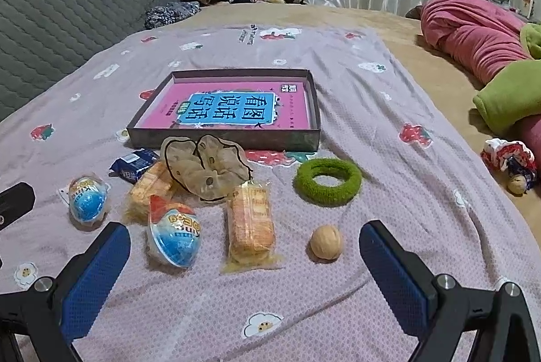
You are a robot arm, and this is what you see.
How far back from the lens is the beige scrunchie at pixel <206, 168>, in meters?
The depth is 0.321 m.

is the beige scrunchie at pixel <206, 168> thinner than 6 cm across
No.

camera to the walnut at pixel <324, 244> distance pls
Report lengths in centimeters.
The walnut at pixel <324, 244> sits about 23.6 cm away.

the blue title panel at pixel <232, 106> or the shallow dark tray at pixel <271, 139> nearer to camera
The shallow dark tray is in front.

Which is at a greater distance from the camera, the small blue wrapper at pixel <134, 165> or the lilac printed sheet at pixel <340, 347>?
The small blue wrapper is further.

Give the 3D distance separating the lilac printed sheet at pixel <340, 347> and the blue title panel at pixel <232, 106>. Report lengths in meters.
About 0.418 m, straight-line.

